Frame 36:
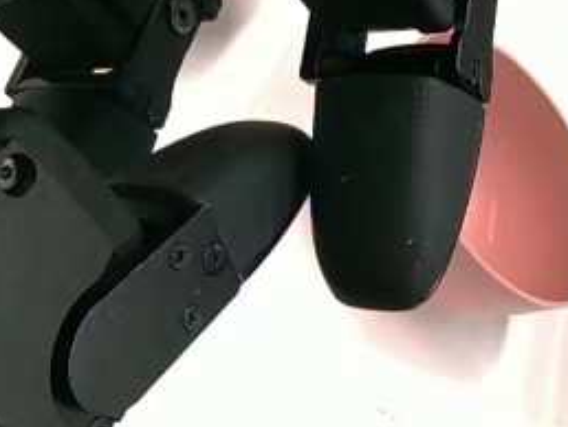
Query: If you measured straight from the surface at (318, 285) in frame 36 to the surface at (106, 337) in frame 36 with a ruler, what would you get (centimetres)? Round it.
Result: 22 centimeters
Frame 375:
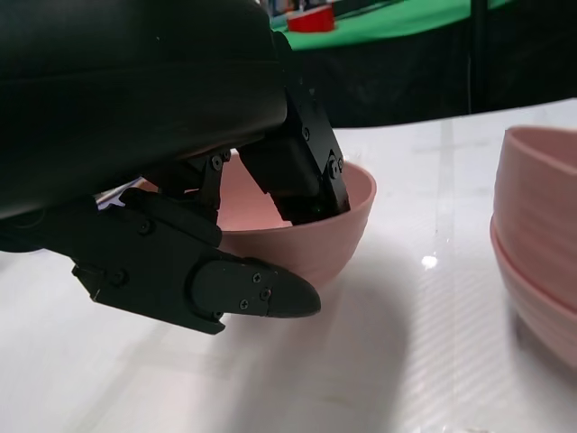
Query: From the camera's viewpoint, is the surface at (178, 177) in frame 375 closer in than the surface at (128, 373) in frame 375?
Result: yes
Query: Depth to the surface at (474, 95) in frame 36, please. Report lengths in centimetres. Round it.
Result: 14 centimeters
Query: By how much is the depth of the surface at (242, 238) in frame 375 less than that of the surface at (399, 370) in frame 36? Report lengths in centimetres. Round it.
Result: 19 centimeters
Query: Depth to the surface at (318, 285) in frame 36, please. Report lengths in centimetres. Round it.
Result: 32 centimeters
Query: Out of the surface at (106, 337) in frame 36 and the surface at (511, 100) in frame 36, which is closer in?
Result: the surface at (106, 337) in frame 36
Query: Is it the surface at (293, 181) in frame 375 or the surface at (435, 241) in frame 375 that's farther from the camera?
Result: the surface at (435, 241) in frame 375
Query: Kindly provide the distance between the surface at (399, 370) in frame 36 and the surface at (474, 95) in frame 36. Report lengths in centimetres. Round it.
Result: 21 centimeters
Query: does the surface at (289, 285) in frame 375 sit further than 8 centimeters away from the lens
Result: yes
